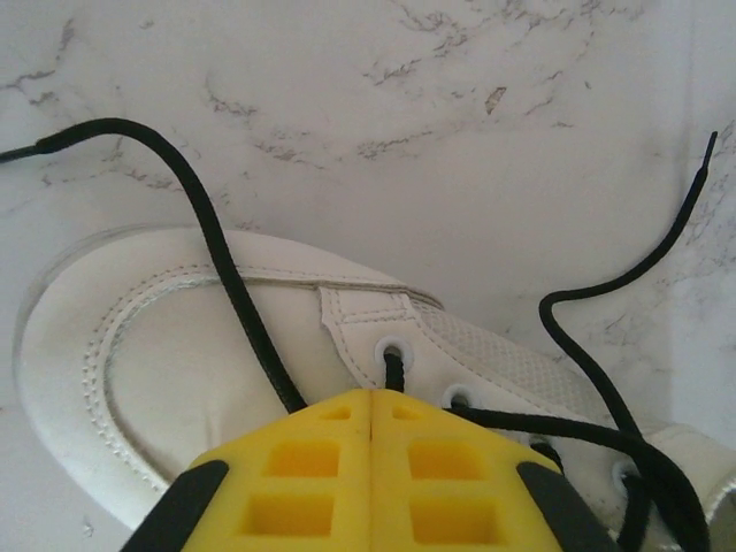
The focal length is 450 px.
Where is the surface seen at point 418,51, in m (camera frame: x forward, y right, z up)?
(0.171, 0.020, 0.085)

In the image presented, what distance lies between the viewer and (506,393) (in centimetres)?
10.4

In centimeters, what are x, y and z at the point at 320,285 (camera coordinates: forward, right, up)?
(10.5, -1.1, -0.3)

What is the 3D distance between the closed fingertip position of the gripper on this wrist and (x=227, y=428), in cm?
3.1

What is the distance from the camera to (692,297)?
0.204 m

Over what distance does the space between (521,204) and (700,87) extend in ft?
0.401

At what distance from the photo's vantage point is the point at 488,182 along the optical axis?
0.176 metres

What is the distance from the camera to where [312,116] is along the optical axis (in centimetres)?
15.7

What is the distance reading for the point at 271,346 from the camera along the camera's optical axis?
0.320 ft

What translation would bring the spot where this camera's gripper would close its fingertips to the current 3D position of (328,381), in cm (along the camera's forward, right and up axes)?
(0.5, -0.9, 0.6)

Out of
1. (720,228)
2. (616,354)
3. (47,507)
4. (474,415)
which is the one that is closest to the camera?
(474,415)

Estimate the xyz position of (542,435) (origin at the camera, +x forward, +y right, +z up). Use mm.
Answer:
(99, 39, -35)

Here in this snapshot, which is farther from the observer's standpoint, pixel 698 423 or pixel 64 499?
pixel 698 423

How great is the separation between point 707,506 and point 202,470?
0.340 feet

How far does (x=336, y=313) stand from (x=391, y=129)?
0.090m

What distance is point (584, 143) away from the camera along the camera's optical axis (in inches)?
7.54

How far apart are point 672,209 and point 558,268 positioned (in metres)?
0.070

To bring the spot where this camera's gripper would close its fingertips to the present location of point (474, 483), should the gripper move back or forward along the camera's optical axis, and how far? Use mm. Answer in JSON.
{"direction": "back", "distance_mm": 36}

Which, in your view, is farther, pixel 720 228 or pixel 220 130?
pixel 720 228

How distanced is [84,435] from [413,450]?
71mm

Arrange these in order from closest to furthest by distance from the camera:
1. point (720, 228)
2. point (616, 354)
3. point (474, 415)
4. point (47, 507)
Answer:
1. point (474, 415)
2. point (47, 507)
3. point (616, 354)
4. point (720, 228)

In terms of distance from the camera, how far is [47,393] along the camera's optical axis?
9.3 centimetres

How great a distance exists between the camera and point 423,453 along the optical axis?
71 mm

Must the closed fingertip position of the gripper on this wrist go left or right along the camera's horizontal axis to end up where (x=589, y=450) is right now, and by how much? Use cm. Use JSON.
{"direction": "right", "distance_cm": 4.9}

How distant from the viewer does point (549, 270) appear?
181mm

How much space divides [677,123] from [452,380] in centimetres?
19.0

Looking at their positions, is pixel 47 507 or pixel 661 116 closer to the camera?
pixel 47 507
